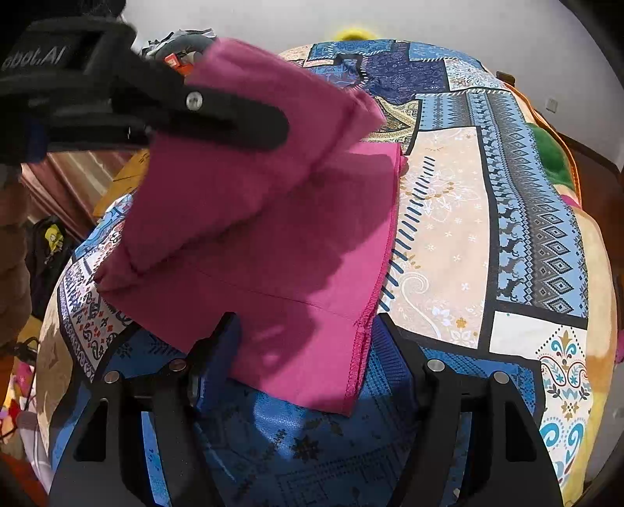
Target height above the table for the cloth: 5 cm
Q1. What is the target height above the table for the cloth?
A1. The target height is 5 cm.

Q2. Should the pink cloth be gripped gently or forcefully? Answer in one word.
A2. Gently.

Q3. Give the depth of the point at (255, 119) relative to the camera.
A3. 7.2 cm

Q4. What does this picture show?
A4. Black grippers are handling a folded pink cloth above a round surface with a patterned cover, in a room with a pale wall.

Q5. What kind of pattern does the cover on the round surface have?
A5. It has a patchwork-style pattern of blue, white and beige sections with floral and geometric designs.

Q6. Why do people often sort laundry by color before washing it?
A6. They sort it so that dye from dark or bright clothes doesn't stain lighter ones.

